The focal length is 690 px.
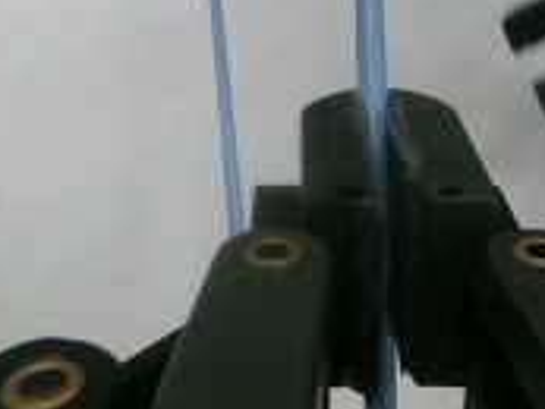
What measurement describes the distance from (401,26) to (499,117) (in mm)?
94

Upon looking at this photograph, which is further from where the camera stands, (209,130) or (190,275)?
(209,130)

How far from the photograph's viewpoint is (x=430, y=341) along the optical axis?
0.088 m

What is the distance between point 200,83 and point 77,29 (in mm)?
82

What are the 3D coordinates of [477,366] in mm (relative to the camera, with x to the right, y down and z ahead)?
(26, 20, 84)

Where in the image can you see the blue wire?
[370,7]

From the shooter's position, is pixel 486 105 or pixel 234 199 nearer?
pixel 234 199

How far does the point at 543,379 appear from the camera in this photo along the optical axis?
6.3 centimetres

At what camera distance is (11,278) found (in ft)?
0.973

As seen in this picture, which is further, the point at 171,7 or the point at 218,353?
the point at 171,7

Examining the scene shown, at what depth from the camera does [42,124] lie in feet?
1.165

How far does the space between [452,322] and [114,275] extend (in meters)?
0.235

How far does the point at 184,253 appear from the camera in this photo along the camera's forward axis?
1.028ft

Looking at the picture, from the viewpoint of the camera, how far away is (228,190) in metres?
0.336

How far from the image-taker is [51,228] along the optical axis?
1.036 feet

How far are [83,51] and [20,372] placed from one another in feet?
1.153

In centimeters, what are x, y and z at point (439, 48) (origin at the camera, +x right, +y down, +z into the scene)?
(10.6, -9.9, 42.8)

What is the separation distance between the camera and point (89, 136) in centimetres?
35.3
